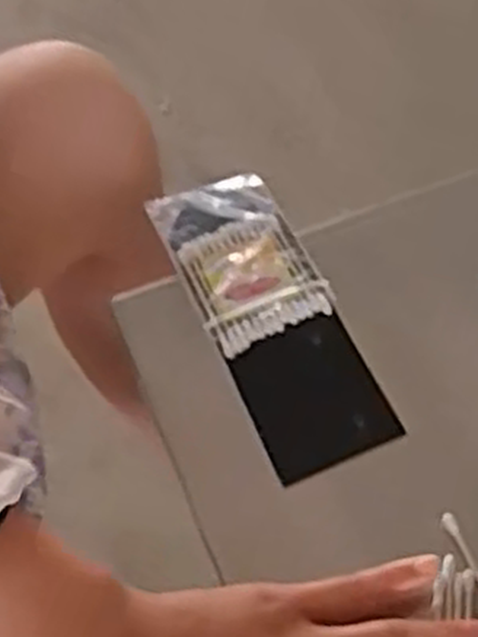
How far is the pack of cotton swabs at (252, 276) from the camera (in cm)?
49.7
